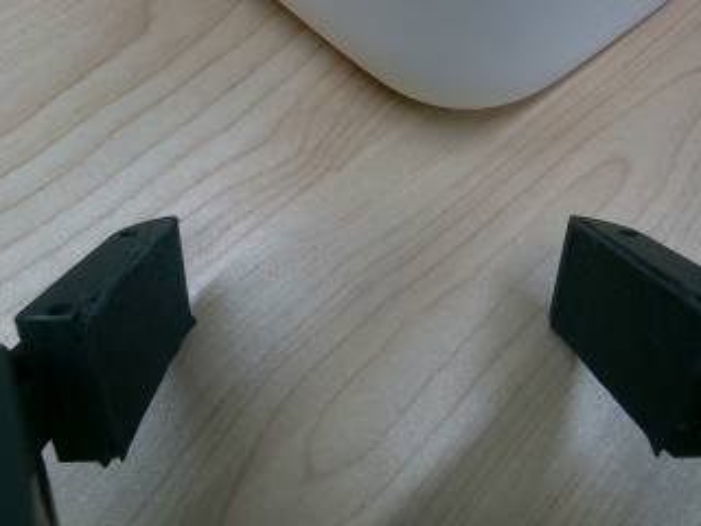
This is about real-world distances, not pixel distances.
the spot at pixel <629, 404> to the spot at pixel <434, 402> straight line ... 0.035 m.
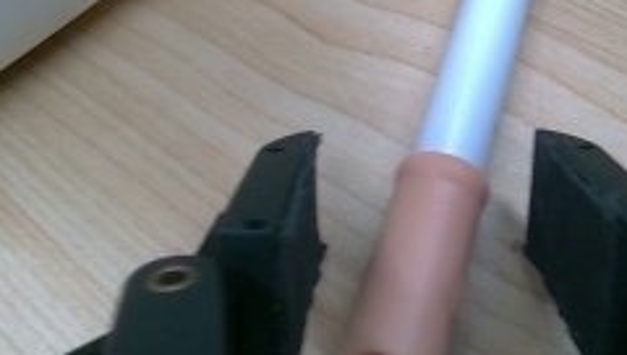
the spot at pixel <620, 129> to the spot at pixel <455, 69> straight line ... 0.038 m.
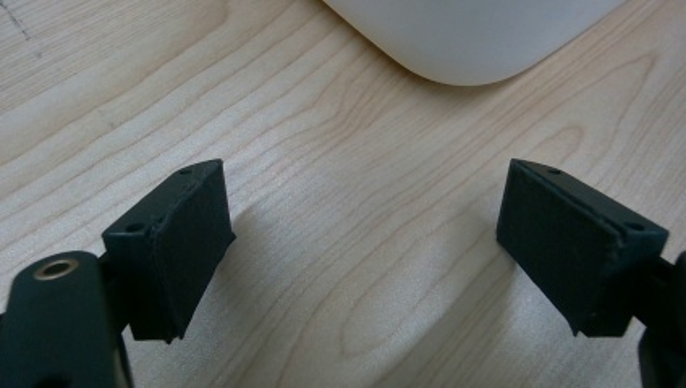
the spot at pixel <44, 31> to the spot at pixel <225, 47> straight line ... 0.071 m.
